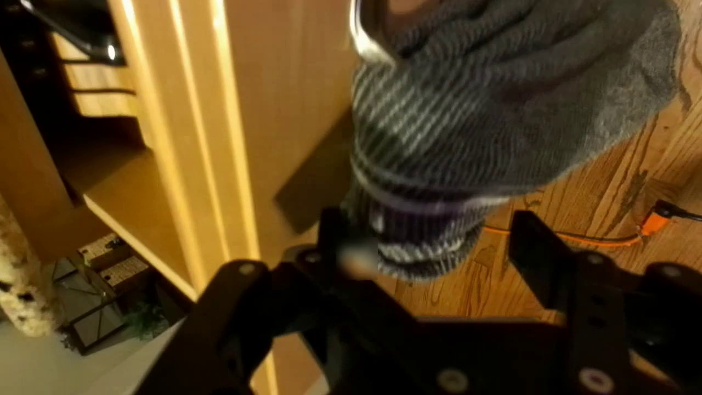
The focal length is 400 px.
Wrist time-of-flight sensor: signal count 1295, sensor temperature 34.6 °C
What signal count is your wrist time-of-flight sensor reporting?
The wrist time-of-flight sensor reports a signal count of 1295.
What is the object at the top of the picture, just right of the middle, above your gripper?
It is a grey knitted fabric item with a ribbed texture, like a sock.
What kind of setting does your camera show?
It shows the inside of a home, with wooden furniture and a wood floor.
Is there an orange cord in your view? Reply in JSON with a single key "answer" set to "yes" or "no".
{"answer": "yes"}
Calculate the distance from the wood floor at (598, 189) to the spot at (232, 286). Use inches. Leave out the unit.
40.4
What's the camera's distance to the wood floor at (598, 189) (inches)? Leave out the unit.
36.8
